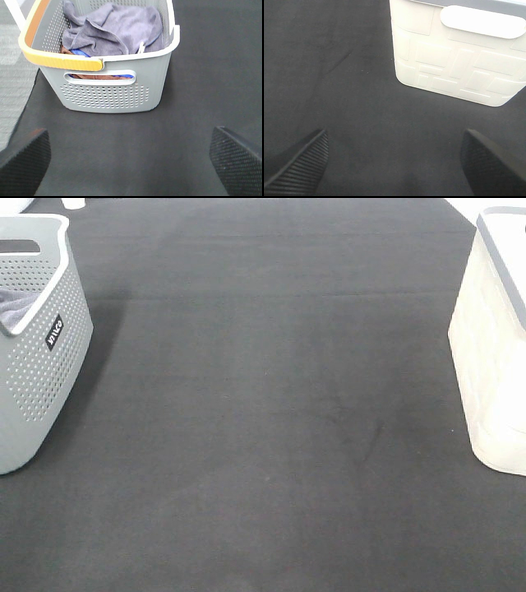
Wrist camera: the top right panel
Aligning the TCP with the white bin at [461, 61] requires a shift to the right.
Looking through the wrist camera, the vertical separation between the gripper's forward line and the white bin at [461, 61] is 8 mm up.
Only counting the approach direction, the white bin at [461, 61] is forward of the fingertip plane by 182 mm.
